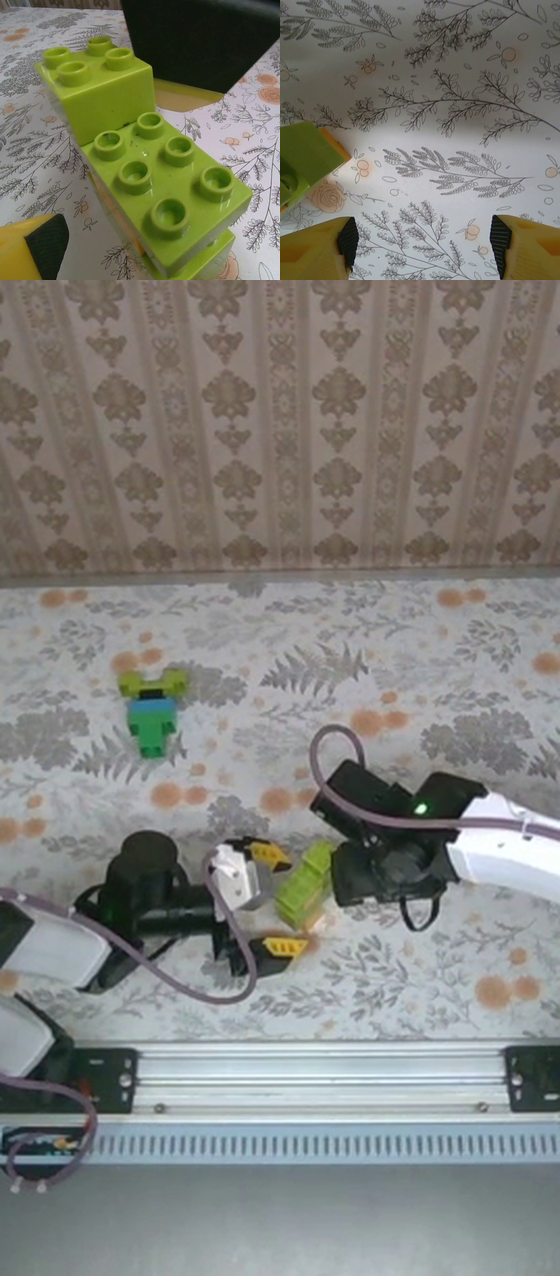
What would it take, sideways and vertically, for the arm to point at the green toy block at (159, 175)? Shift it 0.6 cm to the left and 3.2 cm up.
